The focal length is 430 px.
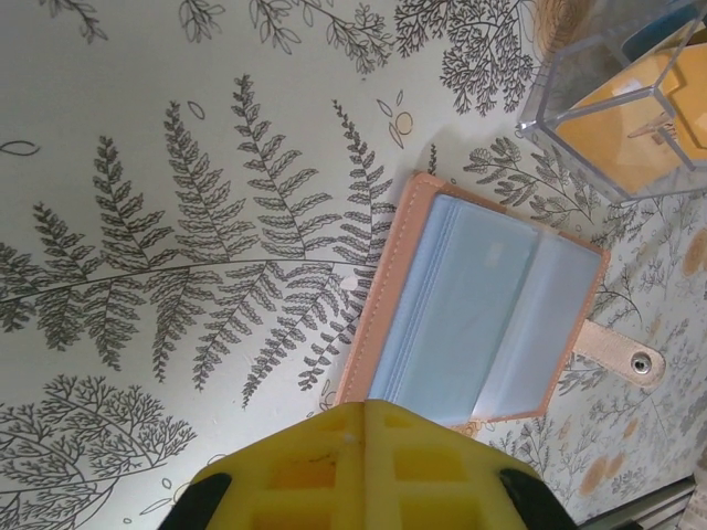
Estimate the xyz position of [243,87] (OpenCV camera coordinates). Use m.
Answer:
(-0.030, -0.047, 0.114)

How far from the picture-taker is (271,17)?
11.2cm

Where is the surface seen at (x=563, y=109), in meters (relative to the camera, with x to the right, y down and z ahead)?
(0.082, -0.062, 0.170)

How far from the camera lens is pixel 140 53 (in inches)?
3.91

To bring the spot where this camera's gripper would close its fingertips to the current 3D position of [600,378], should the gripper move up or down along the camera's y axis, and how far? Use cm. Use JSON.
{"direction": "down", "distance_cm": 4.7}

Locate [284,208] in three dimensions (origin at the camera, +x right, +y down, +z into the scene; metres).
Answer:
(-0.022, -0.018, 0.131)

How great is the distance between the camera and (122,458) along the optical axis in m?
0.127

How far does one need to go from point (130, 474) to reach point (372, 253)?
0.343 feet

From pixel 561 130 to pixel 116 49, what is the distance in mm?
161

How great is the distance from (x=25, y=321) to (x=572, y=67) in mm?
200

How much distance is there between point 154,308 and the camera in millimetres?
119

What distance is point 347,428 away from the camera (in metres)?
0.078

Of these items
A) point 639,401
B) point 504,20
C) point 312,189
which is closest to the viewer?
point 312,189

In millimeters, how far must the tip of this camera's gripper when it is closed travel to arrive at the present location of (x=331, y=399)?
77

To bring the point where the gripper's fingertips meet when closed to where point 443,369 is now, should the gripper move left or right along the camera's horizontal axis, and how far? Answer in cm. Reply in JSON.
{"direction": "right", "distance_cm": 3.4}

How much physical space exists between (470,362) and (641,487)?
1.404 ft

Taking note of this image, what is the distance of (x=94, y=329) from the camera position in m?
0.112

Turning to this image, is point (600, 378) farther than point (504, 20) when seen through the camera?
Yes

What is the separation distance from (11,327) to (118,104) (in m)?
0.059

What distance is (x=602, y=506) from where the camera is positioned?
0.407 m

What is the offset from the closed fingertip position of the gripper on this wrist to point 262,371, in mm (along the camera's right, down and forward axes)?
(-34, 1, 52)

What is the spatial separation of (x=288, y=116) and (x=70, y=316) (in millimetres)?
78

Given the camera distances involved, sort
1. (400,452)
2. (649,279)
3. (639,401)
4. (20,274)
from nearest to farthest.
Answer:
(400,452), (20,274), (649,279), (639,401)

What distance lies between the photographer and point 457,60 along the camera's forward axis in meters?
0.150

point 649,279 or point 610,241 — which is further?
point 649,279

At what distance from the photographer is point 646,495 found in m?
0.493
